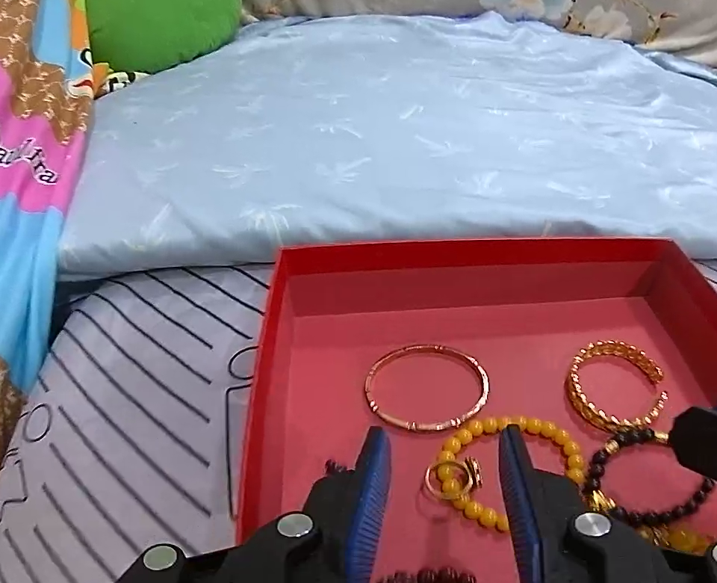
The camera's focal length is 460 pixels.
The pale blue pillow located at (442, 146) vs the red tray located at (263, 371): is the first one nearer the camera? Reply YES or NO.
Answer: NO.
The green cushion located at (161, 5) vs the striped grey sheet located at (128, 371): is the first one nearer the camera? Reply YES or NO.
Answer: NO.
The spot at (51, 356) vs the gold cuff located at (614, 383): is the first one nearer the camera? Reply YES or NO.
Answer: NO.
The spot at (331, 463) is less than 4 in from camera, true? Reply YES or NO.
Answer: NO.
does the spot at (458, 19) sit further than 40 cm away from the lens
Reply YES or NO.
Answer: YES.
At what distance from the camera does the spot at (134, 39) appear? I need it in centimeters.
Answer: 65.1 cm.
